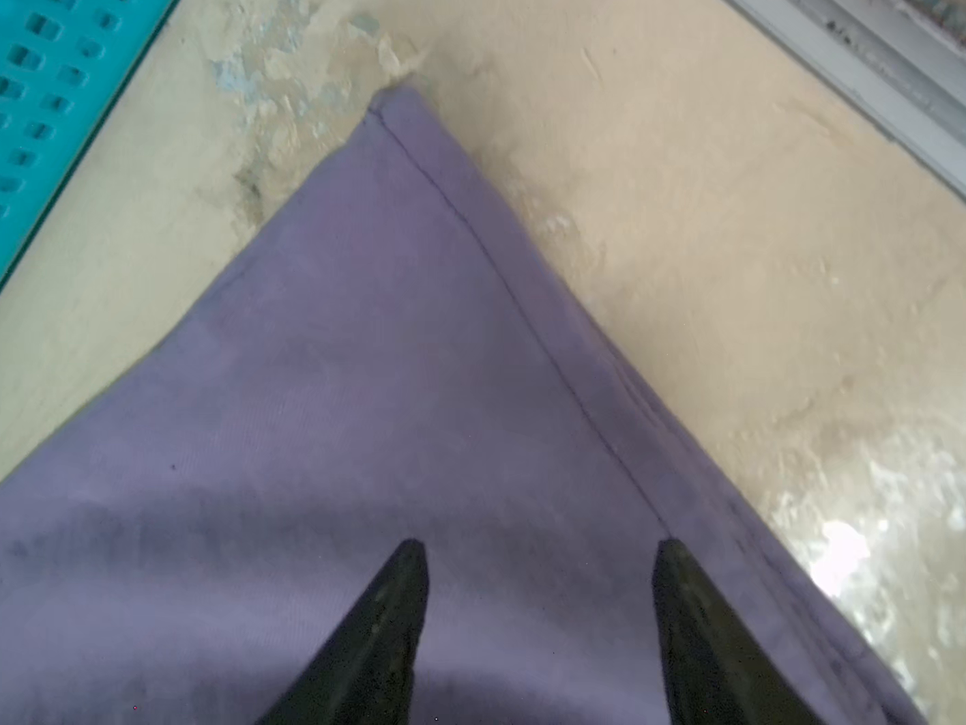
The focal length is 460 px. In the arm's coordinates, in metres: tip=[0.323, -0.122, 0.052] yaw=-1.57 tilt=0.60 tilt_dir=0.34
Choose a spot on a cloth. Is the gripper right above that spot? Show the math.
Cloth: at (386, 388)
Spot straight below the gripper: (571, 518)
Error right in the picture: about -0.058 m
Error up in the picture: about 0.033 m
Picture right, in the arm's axes = (cos(yaw), sin(yaw)) = (cos(-1.57), sin(-1.57)) = (0.001, -1.000)
Picture up, in the arm's axes = (-sin(yaw), cos(yaw)) = (1.000, 0.001)
Move = error right * picture right + error up * picture up = -0.058 * (0.001, -1.000) + 0.033 * (1.000, 0.001) = (0.033, 0.058) m
Goal = tip + move = (0.323, -0.122) + (0.033, 0.058) = (0.356, -0.064) m
Distance to move = sqrt(0.033^2 + 0.058^2) = 0.067 m
Lined up (within 0.02 m)? 0.067 >= 0.02, so no
